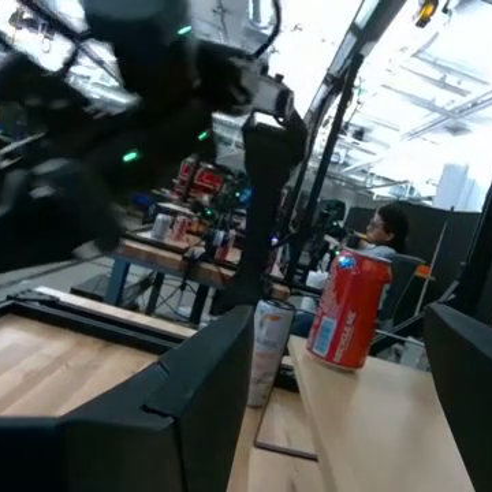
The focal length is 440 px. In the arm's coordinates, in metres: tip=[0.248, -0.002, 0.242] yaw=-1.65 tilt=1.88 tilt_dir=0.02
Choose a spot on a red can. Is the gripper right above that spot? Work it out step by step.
Red can: at (342, 334)
Going straight down, the gripper lands: below the image
Gap right in the image ≈ 0.050 m
Gap up in the image ≈ 0.343 m
Image right, in the arm's axes = (cos(yaw), sin(yaw)) = (cos(-1.65), sin(-1.65)) = (-0.079, -0.997)
Image up, in the arm's axes = (-sin(yaw), cos(yaw)) = (0.997, -0.079)
Move = gap right × image right + gap up × image up = 0.050 × (-0.079, -0.997) + 0.343 × (0.997, -0.079) = (0.338, -0.077) m
Target = tip + move = (0.248, -0.002) + (0.338, -0.077) = (0.586, -0.079) m
Length of the move = √(0.338² + (-0.077)²) = 0.347 m
Lined up (within 0.02 m)? 0.347 ≥ 0.02, so no
